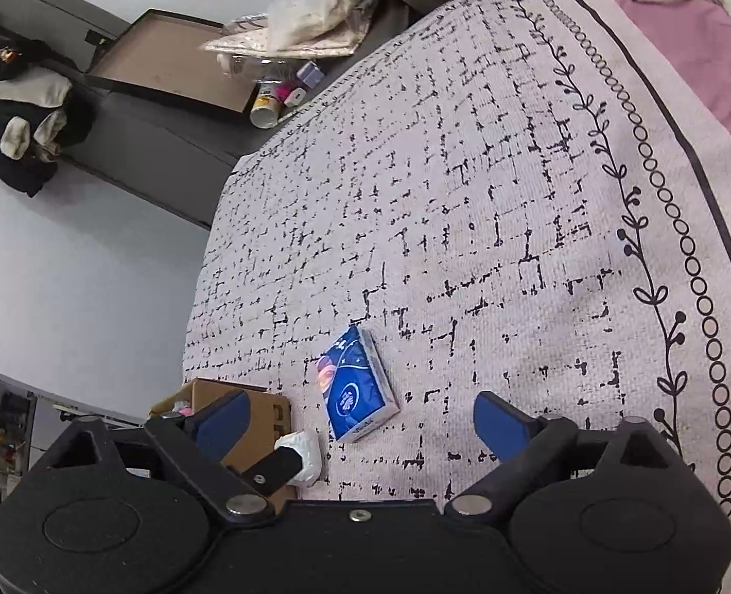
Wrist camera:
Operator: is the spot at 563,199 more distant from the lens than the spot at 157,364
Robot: no
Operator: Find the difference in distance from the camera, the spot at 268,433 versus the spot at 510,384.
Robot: 106 mm
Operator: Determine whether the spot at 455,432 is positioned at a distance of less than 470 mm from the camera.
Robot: yes
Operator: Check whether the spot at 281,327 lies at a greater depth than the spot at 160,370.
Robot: no
